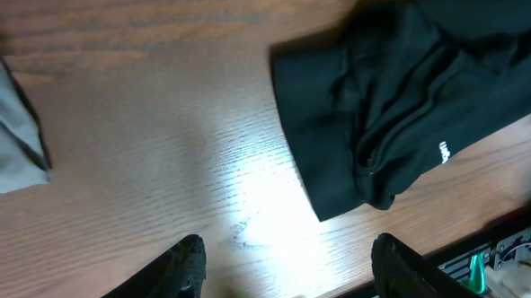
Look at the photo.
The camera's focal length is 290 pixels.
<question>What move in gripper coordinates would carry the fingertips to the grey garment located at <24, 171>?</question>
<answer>20.7 centimetres left, then 4.6 centimetres down, then 12.3 centimetres forward</answer>
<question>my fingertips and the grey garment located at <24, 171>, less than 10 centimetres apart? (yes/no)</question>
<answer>no</answer>
